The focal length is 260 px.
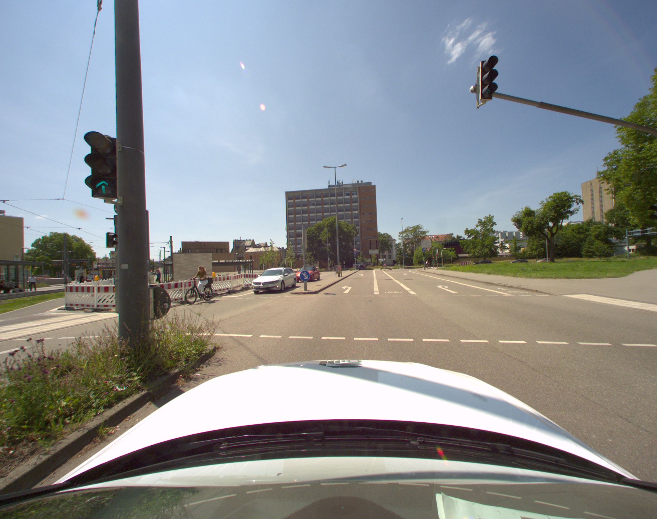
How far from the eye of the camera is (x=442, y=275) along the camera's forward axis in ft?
91.8

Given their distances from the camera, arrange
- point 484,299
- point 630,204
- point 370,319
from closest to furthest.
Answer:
1. point 370,319
2. point 484,299
3. point 630,204

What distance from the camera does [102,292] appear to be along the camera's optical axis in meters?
11.2

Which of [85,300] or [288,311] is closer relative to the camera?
[288,311]

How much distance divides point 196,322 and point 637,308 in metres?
12.1

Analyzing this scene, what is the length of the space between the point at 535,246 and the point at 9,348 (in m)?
89.4

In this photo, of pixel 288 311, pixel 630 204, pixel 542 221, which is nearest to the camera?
pixel 288 311

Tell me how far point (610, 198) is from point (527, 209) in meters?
14.5

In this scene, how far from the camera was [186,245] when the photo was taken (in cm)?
5395

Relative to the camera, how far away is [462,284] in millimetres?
17276

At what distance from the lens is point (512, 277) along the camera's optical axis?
19.1 m

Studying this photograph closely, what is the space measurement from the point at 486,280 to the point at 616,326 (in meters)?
14.1

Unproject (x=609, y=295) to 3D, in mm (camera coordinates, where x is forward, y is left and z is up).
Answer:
(9967, -11189, -1439)

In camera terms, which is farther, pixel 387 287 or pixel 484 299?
pixel 387 287

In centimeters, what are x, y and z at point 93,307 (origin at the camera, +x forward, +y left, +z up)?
(1126, 988, -200)

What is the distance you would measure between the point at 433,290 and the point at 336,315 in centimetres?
825

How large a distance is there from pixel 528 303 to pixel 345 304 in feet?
21.7

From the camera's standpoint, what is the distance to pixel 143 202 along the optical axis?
3.91 metres

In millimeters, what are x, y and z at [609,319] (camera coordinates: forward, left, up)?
(6375, -7158, -1511)

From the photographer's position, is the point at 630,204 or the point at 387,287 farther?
the point at 630,204

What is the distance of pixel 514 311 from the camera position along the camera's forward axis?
7.79m

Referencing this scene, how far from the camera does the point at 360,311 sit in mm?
8531

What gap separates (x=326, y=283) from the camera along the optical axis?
1901 centimetres
